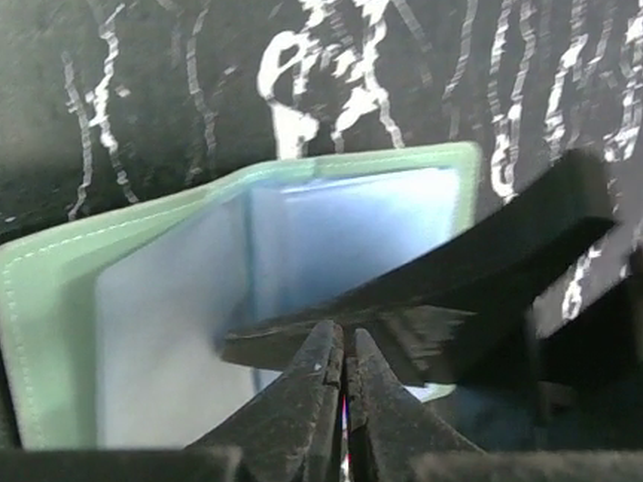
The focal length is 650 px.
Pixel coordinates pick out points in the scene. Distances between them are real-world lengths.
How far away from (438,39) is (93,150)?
143mm

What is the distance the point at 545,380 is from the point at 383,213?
3.71 inches

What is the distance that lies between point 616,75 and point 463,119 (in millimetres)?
162

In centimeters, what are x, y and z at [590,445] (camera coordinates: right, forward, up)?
(6.0, 14.0, -4.6)

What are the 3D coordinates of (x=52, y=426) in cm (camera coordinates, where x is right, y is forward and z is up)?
(-7.1, 17.1, -4.9)

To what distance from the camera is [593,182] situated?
0.465 feet

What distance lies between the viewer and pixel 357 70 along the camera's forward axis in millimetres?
219

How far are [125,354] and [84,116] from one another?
66mm

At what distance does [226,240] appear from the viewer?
19.7 cm

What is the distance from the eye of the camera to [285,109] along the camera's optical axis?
20.1cm

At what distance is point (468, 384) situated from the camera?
0.665 feet

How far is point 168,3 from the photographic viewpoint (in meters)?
0.165

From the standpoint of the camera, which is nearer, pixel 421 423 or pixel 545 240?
pixel 421 423

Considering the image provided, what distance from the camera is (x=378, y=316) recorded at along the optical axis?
176 millimetres

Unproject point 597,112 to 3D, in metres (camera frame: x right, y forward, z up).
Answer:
(0.163, 0.373, 0.076)

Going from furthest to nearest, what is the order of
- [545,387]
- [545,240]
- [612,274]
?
[612,274], [545,387], [545,240]

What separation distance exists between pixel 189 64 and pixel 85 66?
29 mm

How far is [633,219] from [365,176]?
1.070ft

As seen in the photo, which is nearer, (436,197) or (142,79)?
(142,79)

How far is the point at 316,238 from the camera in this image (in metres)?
0.223

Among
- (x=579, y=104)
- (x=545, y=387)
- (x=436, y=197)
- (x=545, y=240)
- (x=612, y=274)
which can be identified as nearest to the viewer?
(x=545, y=240)

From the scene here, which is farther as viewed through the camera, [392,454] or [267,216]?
[267,216]

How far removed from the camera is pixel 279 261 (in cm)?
21.4
